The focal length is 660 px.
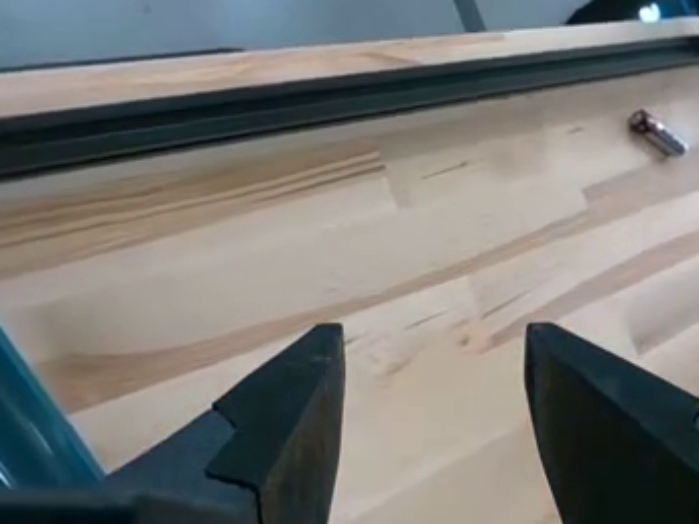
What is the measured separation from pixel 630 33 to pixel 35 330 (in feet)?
1.412

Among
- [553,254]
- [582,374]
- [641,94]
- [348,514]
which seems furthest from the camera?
[641,94]

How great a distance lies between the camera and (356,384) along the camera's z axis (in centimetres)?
31.9

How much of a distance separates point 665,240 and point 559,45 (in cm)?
15.7

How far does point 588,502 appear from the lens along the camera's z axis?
0.271 feet

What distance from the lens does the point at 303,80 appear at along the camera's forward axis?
0.324 metres

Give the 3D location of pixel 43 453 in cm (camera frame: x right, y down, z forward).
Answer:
(-10.7, 6.7, 23.8)

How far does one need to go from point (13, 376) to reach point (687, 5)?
574 millimetres

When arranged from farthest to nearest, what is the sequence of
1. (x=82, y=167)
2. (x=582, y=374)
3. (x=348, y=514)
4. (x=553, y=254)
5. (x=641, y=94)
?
(x=641, y=94) → (x=553, y=254) → (x=348, y=514) → (x=82, y=167) → (x=582, y=374)

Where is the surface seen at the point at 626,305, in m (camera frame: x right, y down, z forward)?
(0.181, 0.028, 0.420)

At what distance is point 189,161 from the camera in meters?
0.302

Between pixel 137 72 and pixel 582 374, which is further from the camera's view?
pixel 137 72

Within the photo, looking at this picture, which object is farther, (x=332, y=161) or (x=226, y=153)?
(x=332, y=161)

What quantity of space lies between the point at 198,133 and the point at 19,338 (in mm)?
112

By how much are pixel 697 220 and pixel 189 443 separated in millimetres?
498

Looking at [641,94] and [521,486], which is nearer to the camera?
[521,486]

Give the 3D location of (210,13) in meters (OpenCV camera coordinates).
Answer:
(-0.275, -0.494, 1.302)

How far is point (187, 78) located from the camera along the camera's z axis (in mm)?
296

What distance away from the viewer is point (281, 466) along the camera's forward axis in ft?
0.211

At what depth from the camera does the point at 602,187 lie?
1.423 feet

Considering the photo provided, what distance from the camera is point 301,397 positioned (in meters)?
0.078

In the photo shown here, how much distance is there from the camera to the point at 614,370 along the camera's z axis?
85mm

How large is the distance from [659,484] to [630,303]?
38.9 centimetres
